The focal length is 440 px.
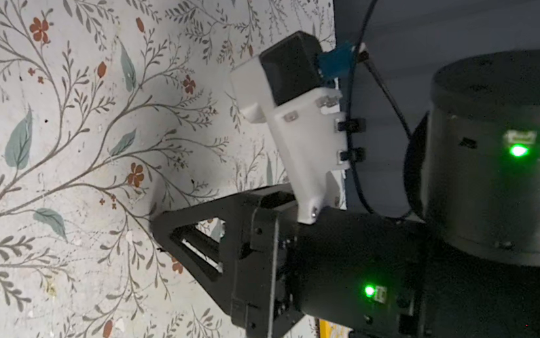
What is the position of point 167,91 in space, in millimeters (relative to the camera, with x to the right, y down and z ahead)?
(-75, -53, 318)

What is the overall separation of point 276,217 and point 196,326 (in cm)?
15.5

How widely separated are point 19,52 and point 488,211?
0.22 metres

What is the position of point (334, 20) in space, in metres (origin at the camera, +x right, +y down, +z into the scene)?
(0.079, -0.195, 0.682)

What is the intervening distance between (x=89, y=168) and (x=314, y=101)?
13.2 centimetres

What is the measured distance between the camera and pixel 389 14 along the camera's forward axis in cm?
65.5

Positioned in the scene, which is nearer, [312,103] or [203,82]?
[312,103]

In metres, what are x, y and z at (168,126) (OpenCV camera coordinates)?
(-0.074, -0.029, 0.317)

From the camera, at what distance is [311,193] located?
10.50 inches

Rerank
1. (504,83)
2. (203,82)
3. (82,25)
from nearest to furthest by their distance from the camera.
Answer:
(504,83) → (82,25) → (203,82)

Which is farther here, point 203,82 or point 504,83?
point 203,82

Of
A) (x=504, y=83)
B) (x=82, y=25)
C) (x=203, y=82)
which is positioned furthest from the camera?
(x=203, y=82)

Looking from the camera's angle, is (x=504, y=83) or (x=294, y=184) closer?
(x=504, y=83)

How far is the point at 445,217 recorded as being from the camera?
211mm

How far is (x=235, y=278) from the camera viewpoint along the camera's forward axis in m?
0.25

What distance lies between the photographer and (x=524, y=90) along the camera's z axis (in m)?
0.19

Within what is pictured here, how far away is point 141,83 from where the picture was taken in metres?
0.29

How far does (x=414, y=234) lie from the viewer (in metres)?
0.24

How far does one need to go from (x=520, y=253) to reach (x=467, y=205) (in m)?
0.02

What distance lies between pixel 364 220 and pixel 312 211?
0.03m

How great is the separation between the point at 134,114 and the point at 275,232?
0.402 ft

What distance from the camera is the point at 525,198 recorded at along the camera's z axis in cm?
19.0

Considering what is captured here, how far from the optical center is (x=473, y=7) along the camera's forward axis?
2.026 feet
